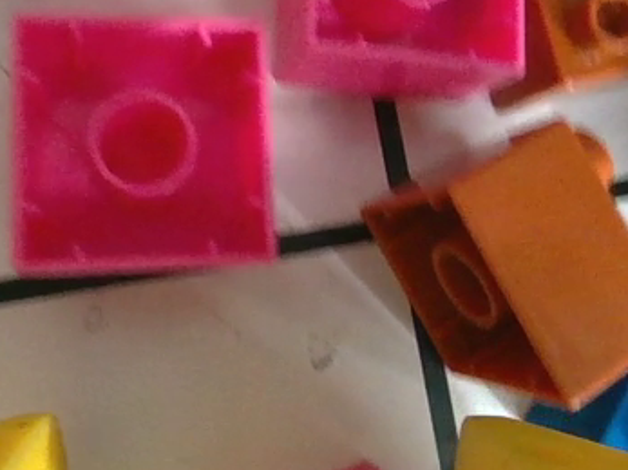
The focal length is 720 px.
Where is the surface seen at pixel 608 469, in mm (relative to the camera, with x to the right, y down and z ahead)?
(31, 24, 79)

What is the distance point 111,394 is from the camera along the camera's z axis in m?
0.10

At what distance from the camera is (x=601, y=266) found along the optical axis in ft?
0.31

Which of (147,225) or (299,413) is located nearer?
(147,225)

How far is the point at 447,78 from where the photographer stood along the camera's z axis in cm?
10.5

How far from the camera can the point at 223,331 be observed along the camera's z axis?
0.362ft

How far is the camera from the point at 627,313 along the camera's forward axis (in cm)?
9.4

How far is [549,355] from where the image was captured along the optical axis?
0.09 metres

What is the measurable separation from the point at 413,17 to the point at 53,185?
0.06m

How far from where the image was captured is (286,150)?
11.5cm

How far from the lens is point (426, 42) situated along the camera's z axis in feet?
0.34

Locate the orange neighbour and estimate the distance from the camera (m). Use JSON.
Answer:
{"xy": [522, 277], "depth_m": 0.090}

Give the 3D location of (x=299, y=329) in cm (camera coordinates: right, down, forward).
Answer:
(-0.2, 1.5, 11.4)

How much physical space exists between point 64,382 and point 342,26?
2.58 inches

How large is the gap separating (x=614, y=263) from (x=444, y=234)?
0.02m

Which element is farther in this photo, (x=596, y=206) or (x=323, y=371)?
(x=323, y=371)
